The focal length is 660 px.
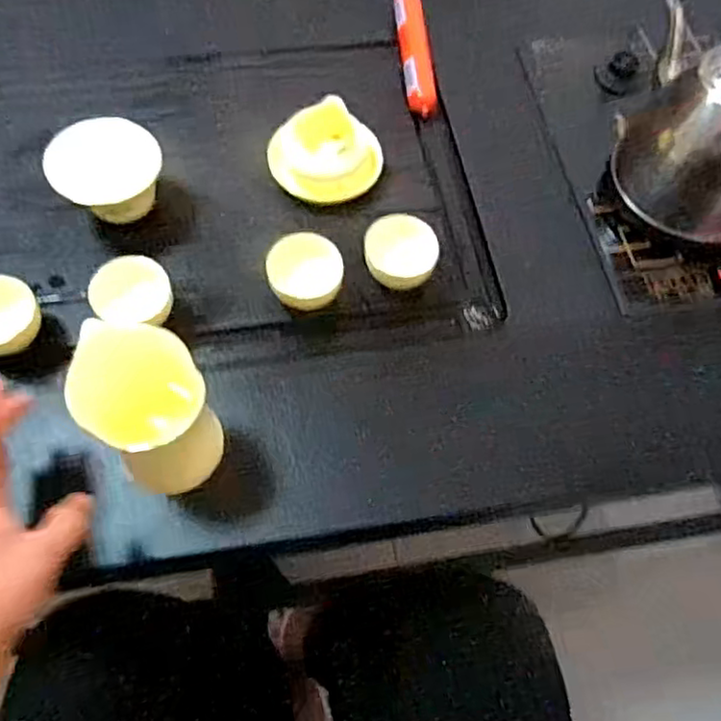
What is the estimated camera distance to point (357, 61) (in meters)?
0.867

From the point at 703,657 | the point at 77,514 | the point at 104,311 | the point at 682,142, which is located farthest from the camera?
the point at 703,657

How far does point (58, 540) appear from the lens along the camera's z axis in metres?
0.379

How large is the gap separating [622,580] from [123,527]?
0.812 meters

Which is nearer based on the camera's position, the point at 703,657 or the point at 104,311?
the point at 104,311

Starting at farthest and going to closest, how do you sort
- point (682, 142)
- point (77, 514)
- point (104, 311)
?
point (682, 142) > point (104, 311) > point (77, 514)

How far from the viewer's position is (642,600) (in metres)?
0.992

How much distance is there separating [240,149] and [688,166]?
47.4cm

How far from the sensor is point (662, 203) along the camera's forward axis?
0.601 m

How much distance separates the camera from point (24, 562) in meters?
0.363

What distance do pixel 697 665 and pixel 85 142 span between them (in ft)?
3.353

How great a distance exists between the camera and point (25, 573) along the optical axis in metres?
0.362

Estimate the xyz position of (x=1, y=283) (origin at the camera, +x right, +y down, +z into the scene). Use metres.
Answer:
(-0.264, -0.057, 0.486)

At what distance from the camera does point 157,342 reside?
0.413 metres

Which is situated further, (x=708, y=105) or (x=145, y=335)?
(x=708, y=105)

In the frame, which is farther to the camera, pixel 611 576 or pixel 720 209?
pixel 611 576

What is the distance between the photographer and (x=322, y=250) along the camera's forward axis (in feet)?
1.727

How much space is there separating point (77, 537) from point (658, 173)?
54.7 centimetres

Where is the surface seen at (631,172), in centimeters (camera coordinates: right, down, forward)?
(25.1, -17.4, 61.3)

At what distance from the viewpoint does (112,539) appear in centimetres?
45.3

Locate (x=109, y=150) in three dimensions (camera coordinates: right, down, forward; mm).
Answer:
(-206, -173, 543)

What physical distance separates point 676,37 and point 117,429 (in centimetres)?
54.2
